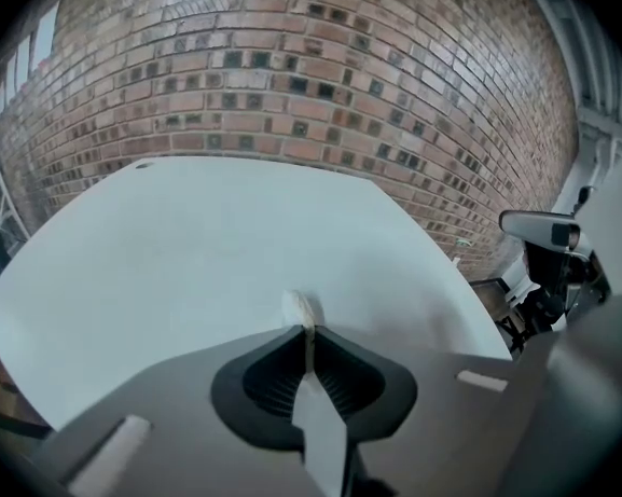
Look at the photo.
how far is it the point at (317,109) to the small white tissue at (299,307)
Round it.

20 in

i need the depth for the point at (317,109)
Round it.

15 in

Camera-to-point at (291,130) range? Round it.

16 in

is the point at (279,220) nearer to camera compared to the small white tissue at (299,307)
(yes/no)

no

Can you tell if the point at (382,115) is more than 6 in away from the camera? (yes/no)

yes

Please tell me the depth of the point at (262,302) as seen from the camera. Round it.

5 in

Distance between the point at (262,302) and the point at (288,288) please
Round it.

1 in

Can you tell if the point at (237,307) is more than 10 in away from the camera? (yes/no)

no

